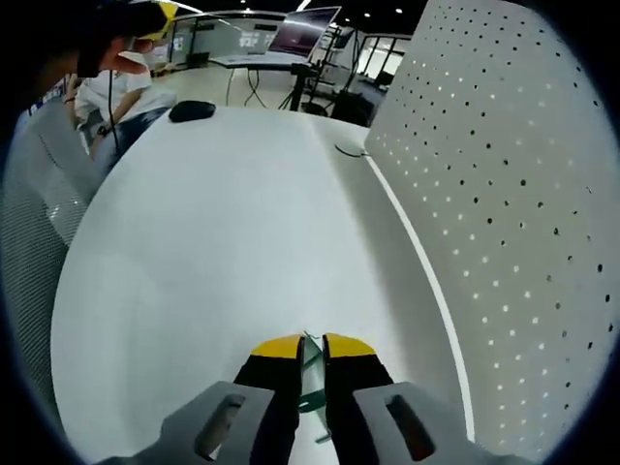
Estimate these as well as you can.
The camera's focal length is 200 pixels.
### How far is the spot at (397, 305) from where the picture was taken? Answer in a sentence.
Seen from the camera, the spot at (397, 305) lies at a depth of 7.0 inches.

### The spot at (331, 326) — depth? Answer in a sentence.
From the viewpoint of this photo, the spot at (331, 326) is 5.9 inches away.

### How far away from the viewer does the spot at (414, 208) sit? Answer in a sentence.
The spot at (414, 208) sits 9.4 inches from the camera.

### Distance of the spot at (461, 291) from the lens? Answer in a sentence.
As far as I can tell, the spot at (461, 291) is 6.4 inches from the camera.

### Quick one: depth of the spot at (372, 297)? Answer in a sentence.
The estimated depth of the spot at (372, 297) from the camera is 6.9 inches.

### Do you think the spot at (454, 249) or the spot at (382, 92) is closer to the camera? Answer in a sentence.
In the comparison between the spot at (454, 249) and the spot at (382, 92), the closer to the camera is the spot at (454, 249).

